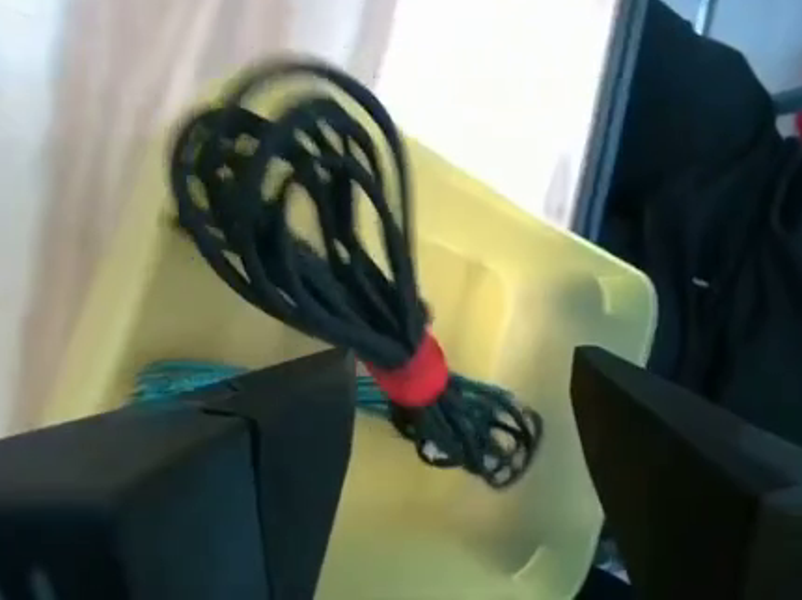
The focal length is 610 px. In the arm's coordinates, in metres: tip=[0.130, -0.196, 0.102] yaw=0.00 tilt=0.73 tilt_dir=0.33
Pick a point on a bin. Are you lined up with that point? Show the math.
Bin: at (528, 293)
Where the gripper would land if lowered vertically: (302, 322)
Gap right in the image ≈ 0.130 m
Gap up in the image ≈ -0.012 m (measured in the arm's xy plane; from this camera angle, the point appears above the landing spot)
Image right, in the arm's axes = (cos(yaw), sin(yaw)) = (cos(0.00), sin(0.00)) = (1.000, 0.000)
Image up, in the arm's axes = (-sin(yaw), cos(yaw)) = (0.000, 1.000)
Move = gap right × image right + gap up × image up = 0.130 × (1.000, 0.000) + (-0.012) × (0.000, 1.000) = (0.130, -0.012) m
Target = tip + move = (0.130, -0.196) + (0.130, -0.012) = (0.260, -0.208) m
Distance to move = √(0.130² + (-0.012)²) = 0.131 m
Lined up (within 0.02 m)? 0.131 ≥ 0.02, so no
